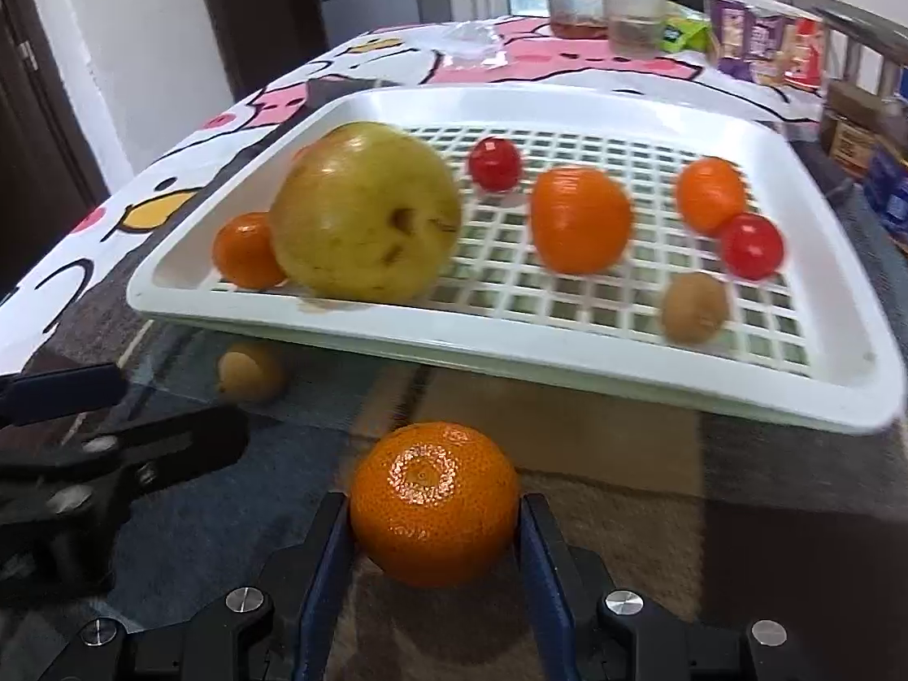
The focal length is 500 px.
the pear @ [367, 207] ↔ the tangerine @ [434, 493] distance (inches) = 4
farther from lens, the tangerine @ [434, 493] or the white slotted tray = white slotted tray
